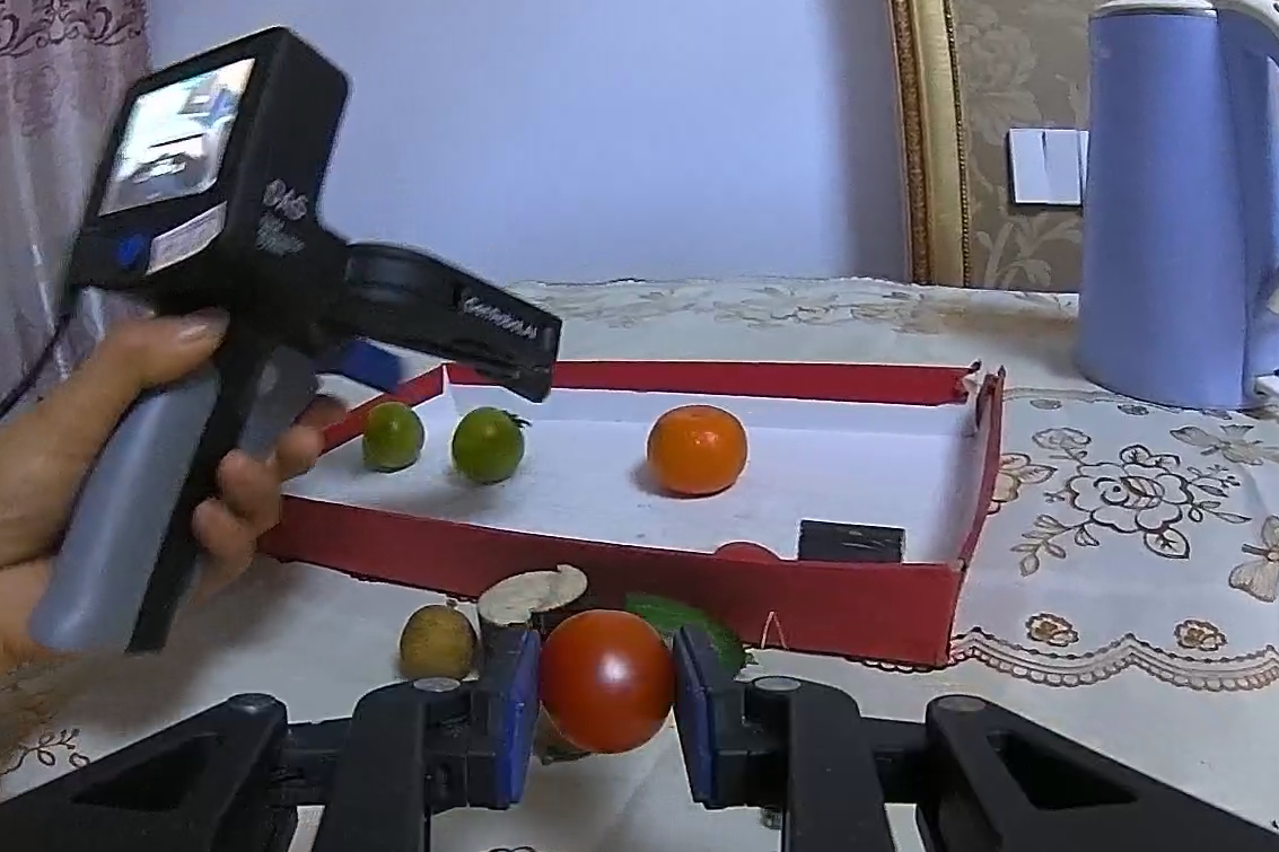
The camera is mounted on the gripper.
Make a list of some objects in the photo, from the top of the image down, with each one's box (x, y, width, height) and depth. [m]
- red and white tray: [264, 362, 738, 305], 0.378 m
- green lime: [362, 401, 64, 71], 0.433 m
- orange fruit: [647, 405, 100, 92], 0.359 m
- green lime: [452, 406, 73, 79], 0.393 m
- green cucumber: [624, 594, 124, 80], 0.239 m
- olive green fruit: [398, 605, 80, 74], 0.256 m

